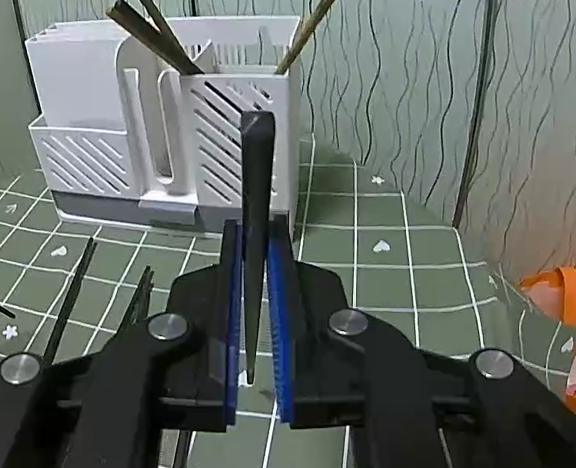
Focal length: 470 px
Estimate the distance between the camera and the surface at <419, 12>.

The range from the camera to the surface at <419, 12> is 56.4cm.

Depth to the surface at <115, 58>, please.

The z-distance from the camera to the surface at <115, 58> is 32.6cm.

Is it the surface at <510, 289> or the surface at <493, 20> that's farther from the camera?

Between the surface at <510, 289> and the surface at <493, 20>, the one lying at greater depth is the surface at <493, 20>.

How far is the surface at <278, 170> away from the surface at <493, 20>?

The distance separating the surface at <278, 170> and the surface at <493, 20> is roughly 38.2cm.

